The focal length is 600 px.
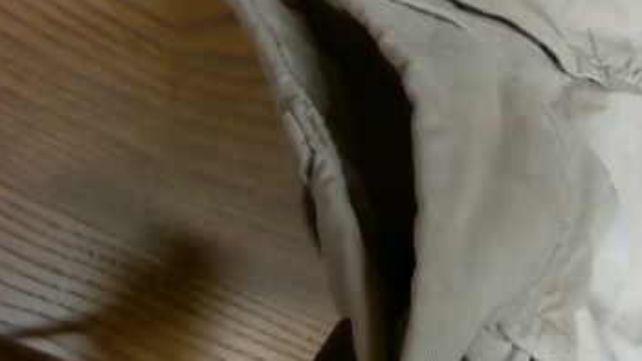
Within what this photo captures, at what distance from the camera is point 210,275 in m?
0.301

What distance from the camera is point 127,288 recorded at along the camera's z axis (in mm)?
297

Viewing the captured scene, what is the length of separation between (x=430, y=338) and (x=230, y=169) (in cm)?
21.9

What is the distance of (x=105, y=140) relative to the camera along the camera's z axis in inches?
11.12

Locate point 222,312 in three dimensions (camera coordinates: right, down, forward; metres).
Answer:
(-0.047, 0.064, 0.305)

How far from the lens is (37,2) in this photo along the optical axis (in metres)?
0.267

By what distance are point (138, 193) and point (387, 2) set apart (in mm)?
146

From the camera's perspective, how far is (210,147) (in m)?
0.290

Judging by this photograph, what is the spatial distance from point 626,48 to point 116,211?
0.275m

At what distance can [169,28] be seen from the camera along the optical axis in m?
0.277

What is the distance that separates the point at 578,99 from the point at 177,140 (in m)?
0.206

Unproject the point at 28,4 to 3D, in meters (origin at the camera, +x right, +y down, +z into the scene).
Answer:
(-0.124, -0.076, 0.267)

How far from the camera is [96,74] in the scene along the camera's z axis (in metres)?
0.276

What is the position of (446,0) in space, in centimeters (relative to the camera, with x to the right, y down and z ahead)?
(6.3, -9.0, 28.8)

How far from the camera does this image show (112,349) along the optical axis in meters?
0.301

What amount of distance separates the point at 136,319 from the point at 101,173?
0.072 metres

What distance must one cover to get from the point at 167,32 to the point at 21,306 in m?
0.141

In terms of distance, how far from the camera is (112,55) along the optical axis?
276mm
